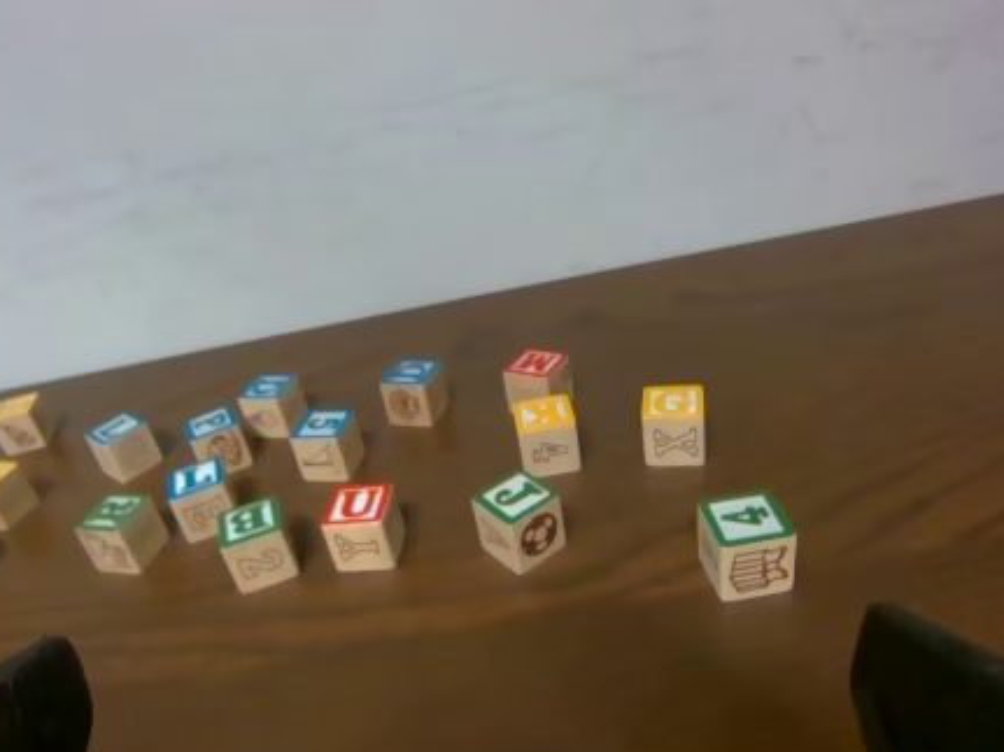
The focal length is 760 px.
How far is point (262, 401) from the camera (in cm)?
47.3
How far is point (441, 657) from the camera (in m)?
0.313
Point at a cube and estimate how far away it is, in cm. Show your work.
Location: (748, 536)
Opposite edges: (740, 497), (756, 596)
Size in pixels = √((756 - 740)² + (596 - 497)²) = 100 px
Actual size ≈ 4.0 cm
Depth = focal length × actual size / size in pixels = 760 × 4.0 / 100 = 30.4 cm
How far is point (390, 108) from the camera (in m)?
0.550
